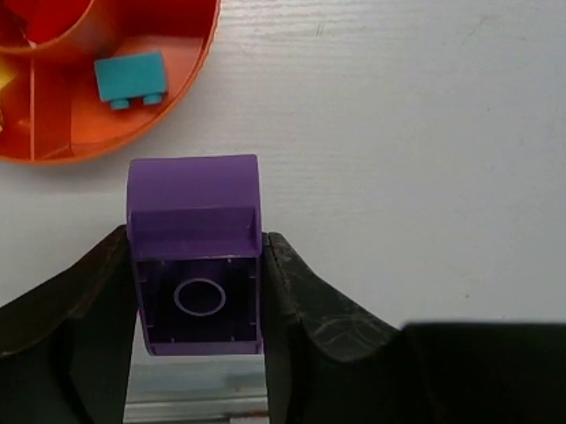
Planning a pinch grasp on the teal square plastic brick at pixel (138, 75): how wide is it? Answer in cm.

approx. 2.0 centimetres

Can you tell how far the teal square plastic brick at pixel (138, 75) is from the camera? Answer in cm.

approx. 25.1 centimetres

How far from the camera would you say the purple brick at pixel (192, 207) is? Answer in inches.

approx. 5.0 inches

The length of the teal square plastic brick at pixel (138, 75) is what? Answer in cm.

approx. 3.2 centimetres

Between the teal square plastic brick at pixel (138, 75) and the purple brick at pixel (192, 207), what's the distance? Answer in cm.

approx. 14.0 centimetres

